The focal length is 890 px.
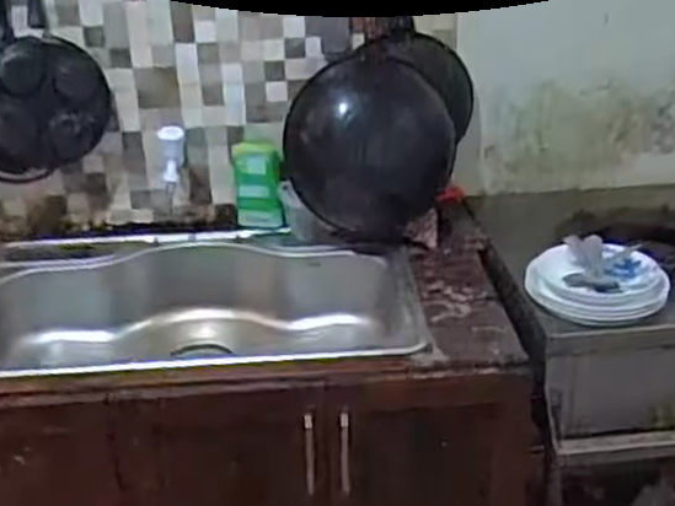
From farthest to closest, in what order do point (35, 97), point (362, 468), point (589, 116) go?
point (589, 116), point (35, 97), point (362, 468)

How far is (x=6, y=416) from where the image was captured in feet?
4.70

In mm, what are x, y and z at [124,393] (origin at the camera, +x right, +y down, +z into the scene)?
(-349, 231, 1464)

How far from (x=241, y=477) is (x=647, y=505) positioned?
42.38 inches

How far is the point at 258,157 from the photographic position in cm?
178.8

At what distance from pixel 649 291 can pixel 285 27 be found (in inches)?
32.70

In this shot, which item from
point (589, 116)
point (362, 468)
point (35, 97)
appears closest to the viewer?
point (362, 468)

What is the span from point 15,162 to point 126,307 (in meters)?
0.36

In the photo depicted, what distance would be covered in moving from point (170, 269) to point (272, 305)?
0.22 meters

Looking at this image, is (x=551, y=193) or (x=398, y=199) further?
(x=551, y=193)

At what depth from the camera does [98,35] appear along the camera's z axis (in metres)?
1.73

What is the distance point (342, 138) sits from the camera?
1.68 m

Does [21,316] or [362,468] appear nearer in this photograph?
[362,468]

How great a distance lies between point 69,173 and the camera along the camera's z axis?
1.81 m

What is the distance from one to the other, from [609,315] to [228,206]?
813 mm

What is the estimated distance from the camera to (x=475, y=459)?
138.3 cm

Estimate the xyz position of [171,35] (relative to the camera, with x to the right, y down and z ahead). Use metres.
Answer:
(-0.321, -0.423, 1.725)

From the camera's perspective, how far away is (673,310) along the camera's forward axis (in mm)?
1435

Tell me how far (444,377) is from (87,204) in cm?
89.0

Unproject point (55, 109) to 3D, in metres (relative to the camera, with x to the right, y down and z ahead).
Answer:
(-0.523, -0.266, 1.657)

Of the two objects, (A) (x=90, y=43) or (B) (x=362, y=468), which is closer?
(B) (x=362, y=468)

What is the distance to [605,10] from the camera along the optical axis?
5.661 feet

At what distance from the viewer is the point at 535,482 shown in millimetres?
1459
